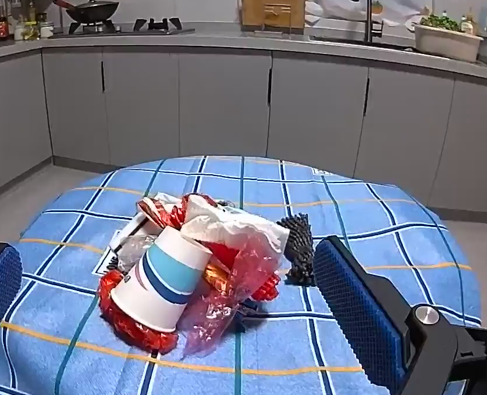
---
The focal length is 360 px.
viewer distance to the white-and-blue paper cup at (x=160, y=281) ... 0.31 m.
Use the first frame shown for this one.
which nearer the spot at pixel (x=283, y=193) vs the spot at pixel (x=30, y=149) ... The spot at pixel (x=283, y=193).
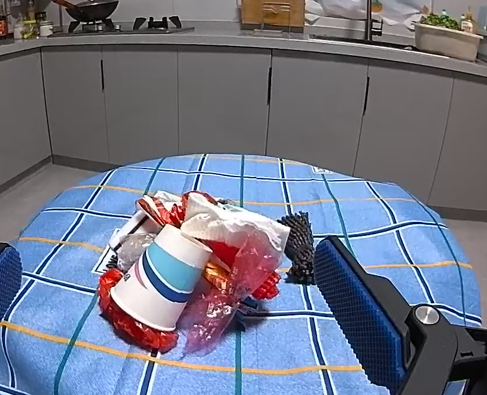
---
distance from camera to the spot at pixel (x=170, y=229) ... 0.33 m.
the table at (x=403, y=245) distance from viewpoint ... 0.49 m.
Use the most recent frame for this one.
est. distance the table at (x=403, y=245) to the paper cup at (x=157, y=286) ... 0.36 m.
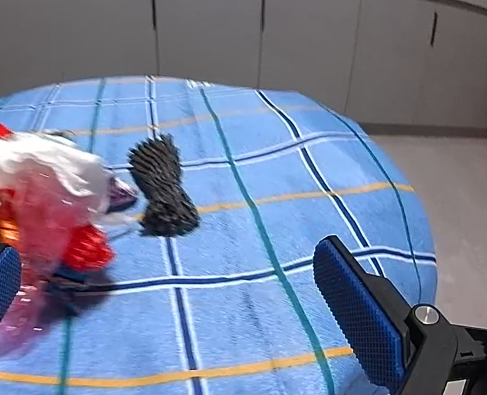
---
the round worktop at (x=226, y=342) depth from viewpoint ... 0.22 m.
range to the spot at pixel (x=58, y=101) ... 0.46 m.
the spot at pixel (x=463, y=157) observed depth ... 1.67 m.
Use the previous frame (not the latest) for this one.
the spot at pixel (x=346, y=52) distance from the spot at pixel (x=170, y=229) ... 1.32 m.
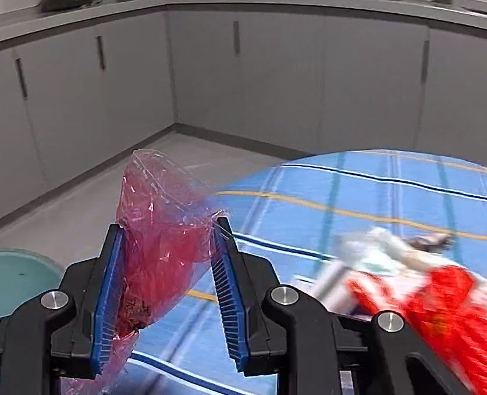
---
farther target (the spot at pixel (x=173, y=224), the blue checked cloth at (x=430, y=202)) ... The blue checked cloth at (x=430, y=202).
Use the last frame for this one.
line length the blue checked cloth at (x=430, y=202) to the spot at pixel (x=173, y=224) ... 0.40 m.
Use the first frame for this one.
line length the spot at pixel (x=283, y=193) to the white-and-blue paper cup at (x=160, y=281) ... 0.35 m.
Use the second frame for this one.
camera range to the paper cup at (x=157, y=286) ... 0.31 m.
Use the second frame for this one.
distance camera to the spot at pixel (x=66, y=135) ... 1.84 m.
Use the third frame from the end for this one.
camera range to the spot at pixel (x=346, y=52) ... 1.38 m.
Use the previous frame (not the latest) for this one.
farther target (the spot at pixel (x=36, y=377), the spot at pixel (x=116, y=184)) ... The spot at pixel (x=116, y=184).
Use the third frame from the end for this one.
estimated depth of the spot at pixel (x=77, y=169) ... 1.94 m.
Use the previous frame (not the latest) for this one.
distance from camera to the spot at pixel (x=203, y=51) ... 1.37 m.
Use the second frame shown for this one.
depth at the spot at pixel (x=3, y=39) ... 1.68 m.
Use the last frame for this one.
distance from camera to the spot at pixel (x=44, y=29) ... 1.06 m.
